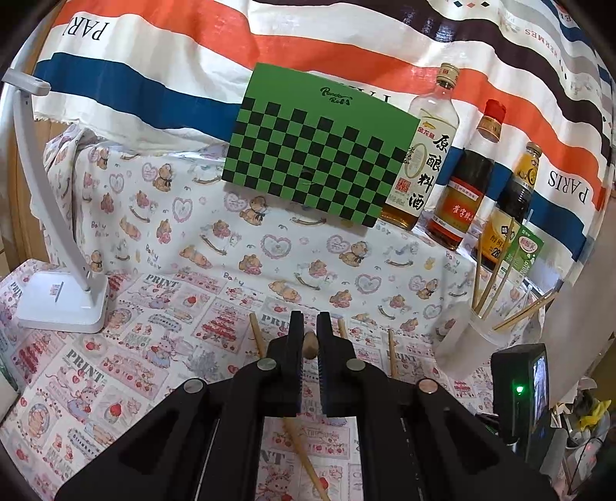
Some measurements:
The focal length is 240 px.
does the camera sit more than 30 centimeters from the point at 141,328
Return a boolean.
False
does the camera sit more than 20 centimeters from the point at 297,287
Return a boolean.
True
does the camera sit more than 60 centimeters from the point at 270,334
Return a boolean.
False
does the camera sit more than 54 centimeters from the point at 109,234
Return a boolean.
False
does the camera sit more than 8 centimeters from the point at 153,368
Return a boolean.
True
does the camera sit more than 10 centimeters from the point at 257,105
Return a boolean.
True
